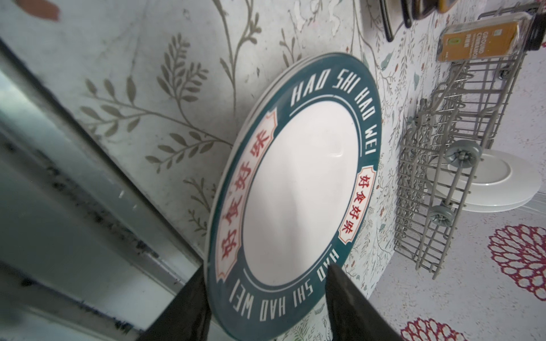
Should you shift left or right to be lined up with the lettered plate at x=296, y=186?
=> Pretty sure it's right.
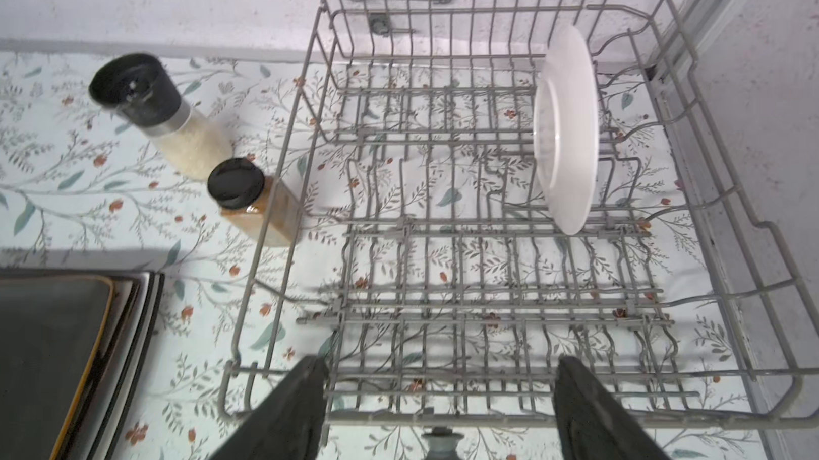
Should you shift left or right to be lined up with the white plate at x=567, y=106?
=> Pretty sure it's right.
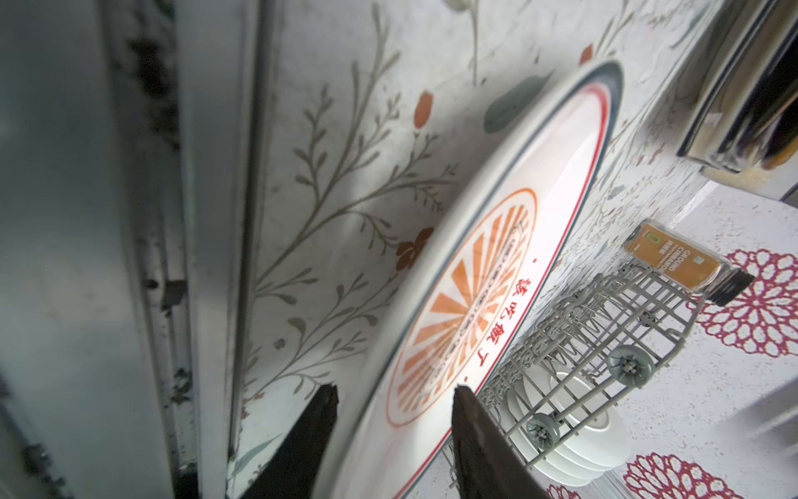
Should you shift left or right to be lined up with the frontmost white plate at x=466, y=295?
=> Pretty sure it's right.
